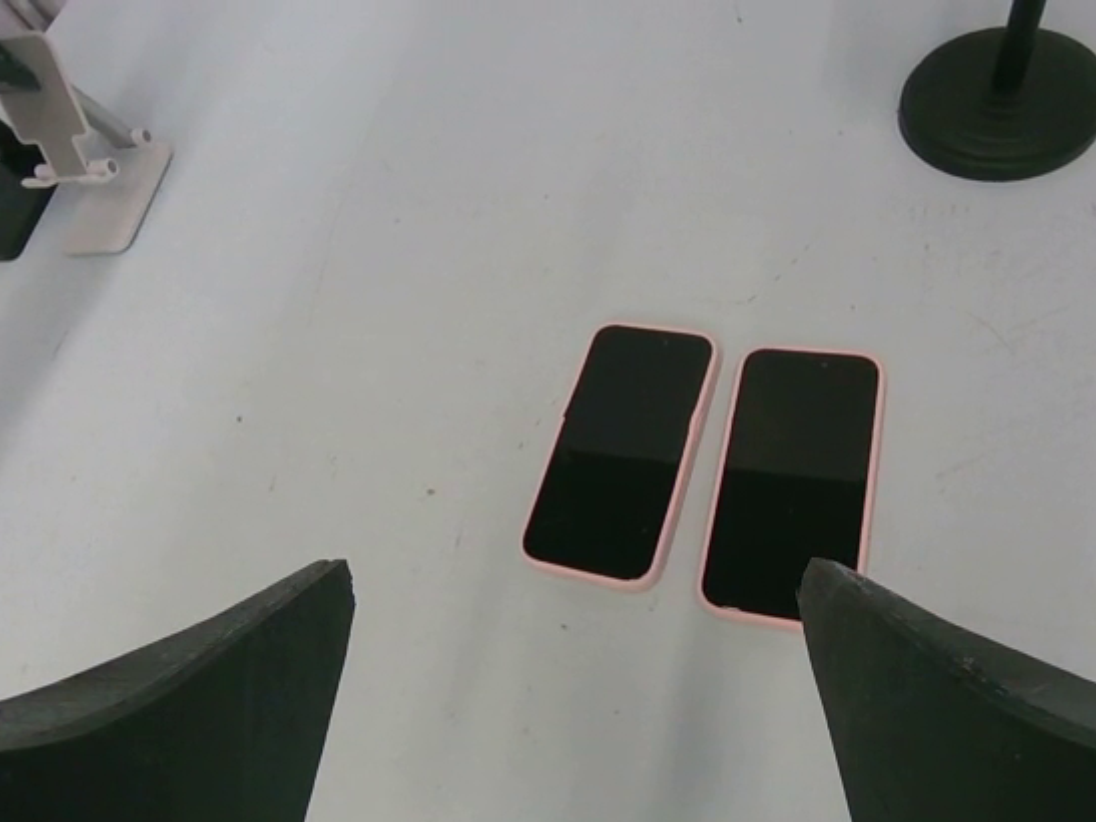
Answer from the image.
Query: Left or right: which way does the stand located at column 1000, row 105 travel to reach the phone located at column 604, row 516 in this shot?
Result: Left.
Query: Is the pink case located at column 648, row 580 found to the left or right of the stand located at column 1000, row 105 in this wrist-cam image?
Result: Left.
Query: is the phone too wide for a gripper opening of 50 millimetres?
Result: Yes.
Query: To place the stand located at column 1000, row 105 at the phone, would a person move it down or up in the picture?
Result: Down.
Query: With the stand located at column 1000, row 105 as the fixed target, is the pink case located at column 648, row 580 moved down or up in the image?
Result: Up.
